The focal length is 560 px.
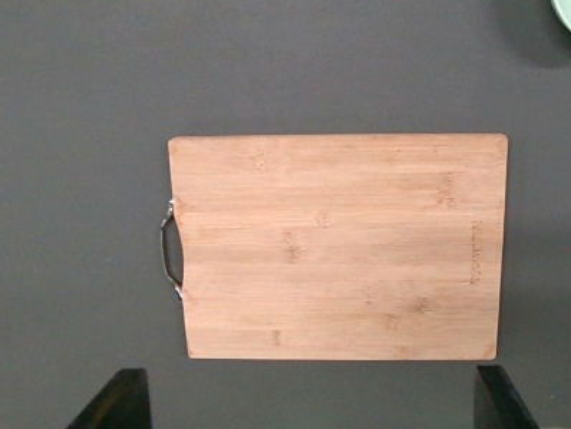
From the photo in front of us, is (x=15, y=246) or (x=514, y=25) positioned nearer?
(x=514, y=25)

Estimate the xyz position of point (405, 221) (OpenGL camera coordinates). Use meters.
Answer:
(0.120, -0.007, -0.548)

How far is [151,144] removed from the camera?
1.884 feet

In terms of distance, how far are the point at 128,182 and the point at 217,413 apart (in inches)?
10.93

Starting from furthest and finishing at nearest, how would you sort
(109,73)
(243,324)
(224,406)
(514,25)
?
1. (224,406)
2. (243,324)
3. (109,73)
4. (514,25)

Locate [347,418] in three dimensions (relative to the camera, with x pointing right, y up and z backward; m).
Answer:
(0.071, -0.228, -0.628)

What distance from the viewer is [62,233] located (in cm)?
61.4

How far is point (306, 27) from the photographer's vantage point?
523mm

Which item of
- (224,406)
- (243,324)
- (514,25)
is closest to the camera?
(514,25)

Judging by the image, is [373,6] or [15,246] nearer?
[373,6]

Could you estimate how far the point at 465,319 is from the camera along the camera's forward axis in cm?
56.7

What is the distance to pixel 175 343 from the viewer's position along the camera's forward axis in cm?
63.1

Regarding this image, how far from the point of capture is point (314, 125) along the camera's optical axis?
546mm

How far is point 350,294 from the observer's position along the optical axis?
0.58 m

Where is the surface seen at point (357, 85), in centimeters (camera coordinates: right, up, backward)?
(7.0, 12.5, -53.0)

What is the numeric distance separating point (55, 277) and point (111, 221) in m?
0.09

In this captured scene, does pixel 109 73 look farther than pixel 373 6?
Yes

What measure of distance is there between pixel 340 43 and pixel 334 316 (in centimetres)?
27.7

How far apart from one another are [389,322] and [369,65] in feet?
0.86

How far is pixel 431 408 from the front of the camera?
61.1cm

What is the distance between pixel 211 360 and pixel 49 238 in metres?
0.22

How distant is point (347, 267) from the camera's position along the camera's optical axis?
1.868 feet

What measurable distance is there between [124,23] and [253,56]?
0.419 feet
